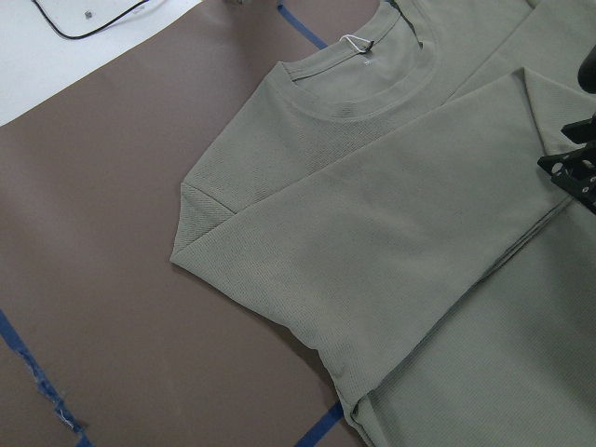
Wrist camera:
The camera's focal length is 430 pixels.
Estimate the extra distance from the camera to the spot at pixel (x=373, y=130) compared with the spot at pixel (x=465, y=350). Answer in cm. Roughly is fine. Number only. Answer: 8
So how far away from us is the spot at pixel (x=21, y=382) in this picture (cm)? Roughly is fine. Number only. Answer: 33
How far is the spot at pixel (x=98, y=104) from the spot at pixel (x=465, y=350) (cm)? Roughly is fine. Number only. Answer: 41
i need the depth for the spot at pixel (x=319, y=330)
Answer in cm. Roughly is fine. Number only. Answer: 35
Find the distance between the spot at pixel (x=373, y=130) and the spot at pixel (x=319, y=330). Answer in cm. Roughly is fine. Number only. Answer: 20
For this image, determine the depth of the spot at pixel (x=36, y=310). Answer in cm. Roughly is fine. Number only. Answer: 35
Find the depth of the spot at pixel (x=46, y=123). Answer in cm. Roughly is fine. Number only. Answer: 42
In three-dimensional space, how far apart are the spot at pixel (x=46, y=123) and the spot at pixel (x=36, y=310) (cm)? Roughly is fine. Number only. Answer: 19
